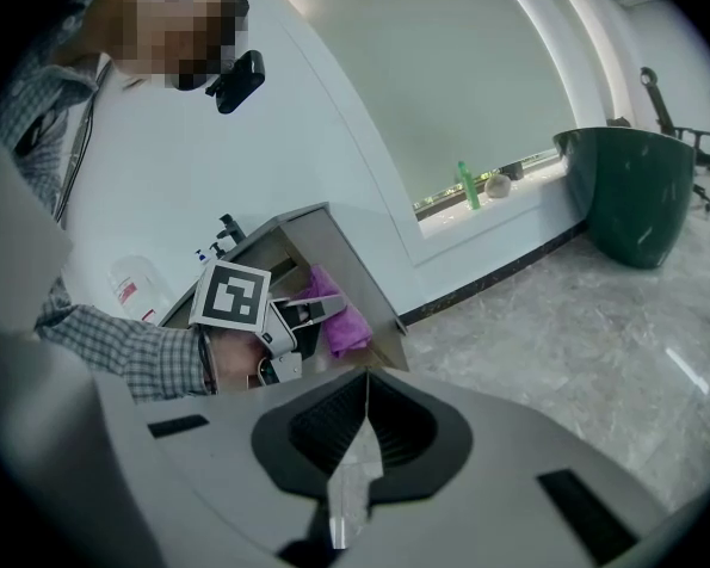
[INFO] pixel (340, 173) to the cloth at (343, 319) straight line (centimeters): 61.3
[INFO] the cloth at (343, 319) z-depth (centimeters): 26.9
[INFO] pixel (355, 152) or pixel (423, 290) in front: pixel (355, 152)
